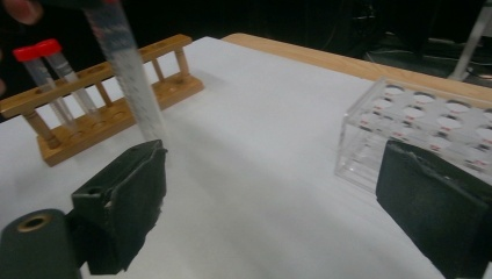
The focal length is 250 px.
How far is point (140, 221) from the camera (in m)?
0.075
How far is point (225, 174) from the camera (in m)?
0.271
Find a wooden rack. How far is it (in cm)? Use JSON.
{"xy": [62, 142], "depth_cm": 33.3}
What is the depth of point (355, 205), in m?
0.223
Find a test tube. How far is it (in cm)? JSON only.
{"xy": [26, 54], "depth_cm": 26.7}
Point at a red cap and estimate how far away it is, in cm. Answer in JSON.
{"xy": [48, 47], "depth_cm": 27.5}
